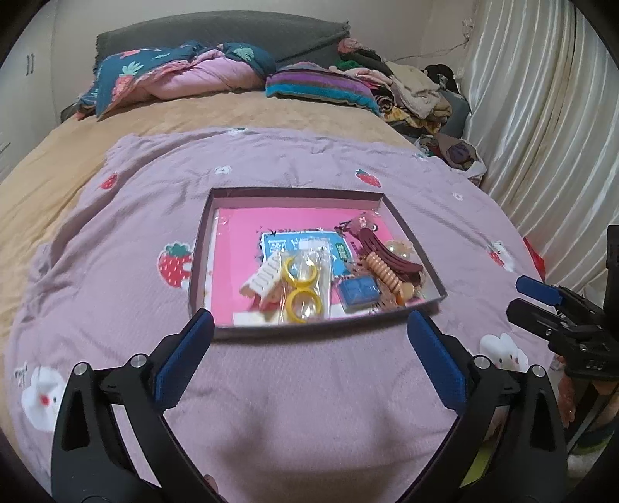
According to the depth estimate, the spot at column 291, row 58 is 57.5 inches from the camera.
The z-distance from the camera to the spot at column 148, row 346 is 7.6 inches.
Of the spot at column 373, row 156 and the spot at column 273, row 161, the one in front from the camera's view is the spot at column 273, row 161.
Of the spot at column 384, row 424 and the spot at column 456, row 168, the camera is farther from the spot at column 456, row 168.
